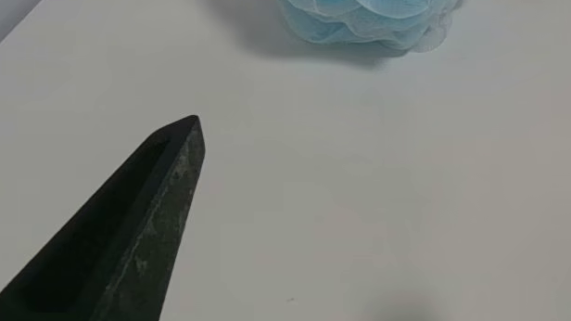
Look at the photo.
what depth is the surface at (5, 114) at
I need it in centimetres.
about 33.9 centimetres
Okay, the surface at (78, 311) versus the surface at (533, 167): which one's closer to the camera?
the surface at (78, 311)
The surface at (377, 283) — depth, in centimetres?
about 22.8 centimetres
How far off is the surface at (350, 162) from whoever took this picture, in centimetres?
about 28.0 centimetres
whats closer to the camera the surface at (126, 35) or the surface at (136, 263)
the surface at (136, 263)
